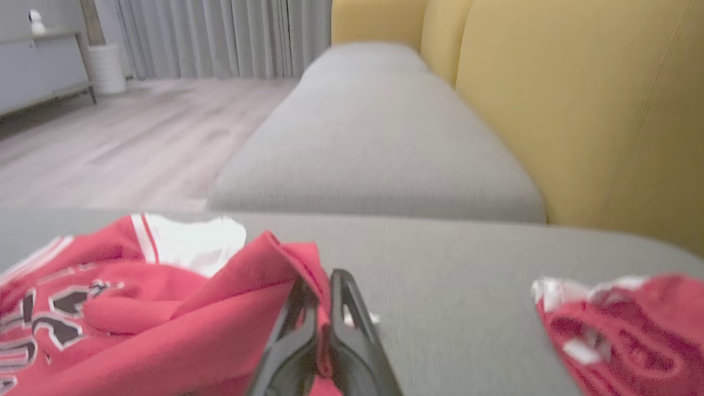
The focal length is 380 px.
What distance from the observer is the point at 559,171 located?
63.1cm

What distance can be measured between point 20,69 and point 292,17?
6.943 ft

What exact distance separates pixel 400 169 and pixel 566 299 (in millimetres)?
375

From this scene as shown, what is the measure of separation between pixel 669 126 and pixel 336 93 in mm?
756

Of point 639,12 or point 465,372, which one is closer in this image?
point 465,372

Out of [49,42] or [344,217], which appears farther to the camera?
[49,42]

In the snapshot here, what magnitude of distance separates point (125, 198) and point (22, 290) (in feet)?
4.07

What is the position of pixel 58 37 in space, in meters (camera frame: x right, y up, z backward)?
(-1.884, 1.042, -2.375)

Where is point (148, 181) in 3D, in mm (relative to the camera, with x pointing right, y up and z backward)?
(-816, 70, -1465)

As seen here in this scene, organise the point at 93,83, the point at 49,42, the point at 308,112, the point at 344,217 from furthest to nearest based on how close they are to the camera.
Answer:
1. the point at 93,83
2. the point at 49,42
3. the point at 308,112
4. the point at 344,217

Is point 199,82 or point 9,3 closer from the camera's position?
point 9,3

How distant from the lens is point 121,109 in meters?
2.60

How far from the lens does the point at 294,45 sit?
3553 mm

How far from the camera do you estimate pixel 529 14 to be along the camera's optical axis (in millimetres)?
855

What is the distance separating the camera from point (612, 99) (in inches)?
20.98

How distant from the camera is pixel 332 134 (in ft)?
2.42

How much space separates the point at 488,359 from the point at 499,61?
933 millimetres

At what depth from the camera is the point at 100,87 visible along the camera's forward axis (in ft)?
9.71

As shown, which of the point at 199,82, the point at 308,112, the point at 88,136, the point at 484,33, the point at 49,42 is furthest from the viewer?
the point at 199,82

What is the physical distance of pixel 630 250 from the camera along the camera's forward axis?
0.41m

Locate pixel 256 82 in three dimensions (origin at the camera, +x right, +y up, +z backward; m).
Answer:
(-0.841, 1.008, -3.405)

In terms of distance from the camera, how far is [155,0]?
135.85 inches

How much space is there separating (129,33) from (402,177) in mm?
3978
